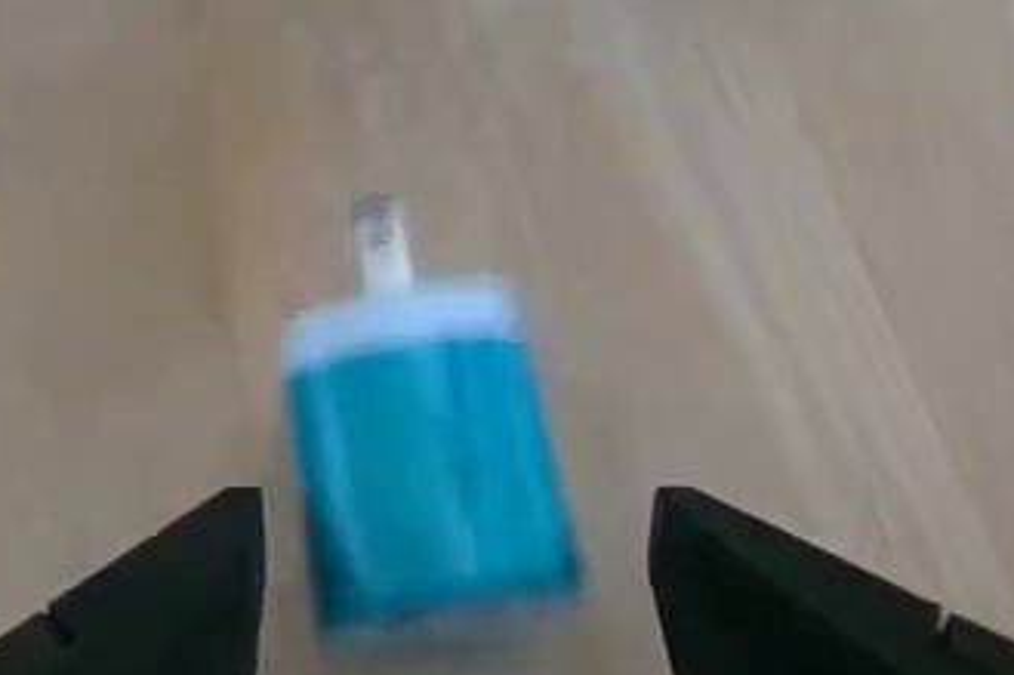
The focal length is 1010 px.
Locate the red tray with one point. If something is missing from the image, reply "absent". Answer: absent
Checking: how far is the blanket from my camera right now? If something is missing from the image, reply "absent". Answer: absent
